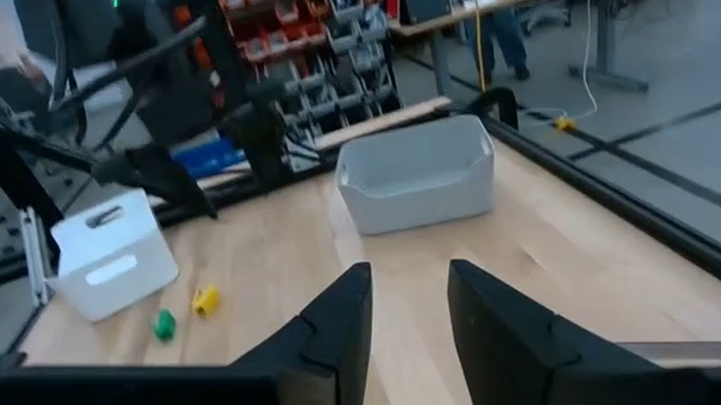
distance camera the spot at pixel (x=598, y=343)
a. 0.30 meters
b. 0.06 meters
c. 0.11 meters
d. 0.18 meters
b
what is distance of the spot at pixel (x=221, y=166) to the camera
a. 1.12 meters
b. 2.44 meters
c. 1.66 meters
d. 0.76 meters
b
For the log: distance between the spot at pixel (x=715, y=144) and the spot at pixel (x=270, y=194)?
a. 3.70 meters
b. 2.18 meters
b
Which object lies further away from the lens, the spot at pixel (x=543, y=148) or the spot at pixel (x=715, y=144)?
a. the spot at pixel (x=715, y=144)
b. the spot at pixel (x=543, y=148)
a
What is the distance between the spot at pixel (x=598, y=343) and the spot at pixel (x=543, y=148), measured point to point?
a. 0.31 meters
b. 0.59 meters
b
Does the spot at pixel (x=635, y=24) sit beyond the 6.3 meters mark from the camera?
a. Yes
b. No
b
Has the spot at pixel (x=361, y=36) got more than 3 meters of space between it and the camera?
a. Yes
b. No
b
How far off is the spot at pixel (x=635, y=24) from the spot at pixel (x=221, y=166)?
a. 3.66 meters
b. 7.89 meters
a
